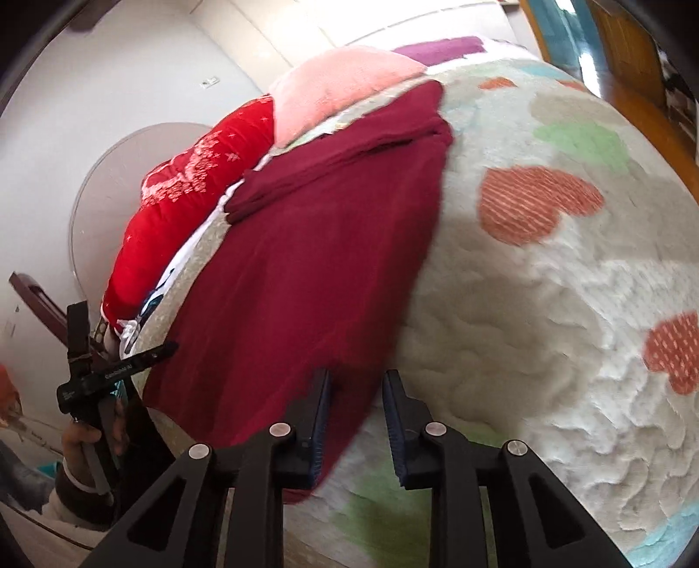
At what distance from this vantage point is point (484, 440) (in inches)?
3.54

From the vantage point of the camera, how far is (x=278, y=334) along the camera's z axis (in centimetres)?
18.3

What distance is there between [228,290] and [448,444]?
261mm

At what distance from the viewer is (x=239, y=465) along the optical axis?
0.07m

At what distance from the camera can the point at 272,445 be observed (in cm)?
6.9

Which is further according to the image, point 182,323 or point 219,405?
point 182,323

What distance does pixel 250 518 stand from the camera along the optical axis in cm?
4.3

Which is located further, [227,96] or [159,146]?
[227,96]

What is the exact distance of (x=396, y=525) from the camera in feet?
0.29

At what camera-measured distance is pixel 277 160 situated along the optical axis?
41.6 cm

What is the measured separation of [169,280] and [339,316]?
0.59m

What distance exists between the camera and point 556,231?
4.42 inches

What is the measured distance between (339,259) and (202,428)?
171 mm

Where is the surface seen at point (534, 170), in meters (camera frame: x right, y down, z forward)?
(0.131, -0.099, 0.142)

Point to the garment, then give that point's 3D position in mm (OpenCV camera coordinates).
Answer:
[306, 261], at (-35, -36, 210)

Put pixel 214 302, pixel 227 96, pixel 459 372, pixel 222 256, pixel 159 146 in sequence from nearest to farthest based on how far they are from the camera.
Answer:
pixel 459 372 → pixel 214 302 → pixel 222 256 → pixel 159 146 → pixel 227 96

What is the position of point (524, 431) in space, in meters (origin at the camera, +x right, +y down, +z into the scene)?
(0.068, 0.049, 0.082)

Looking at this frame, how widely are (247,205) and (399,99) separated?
0.28 metres
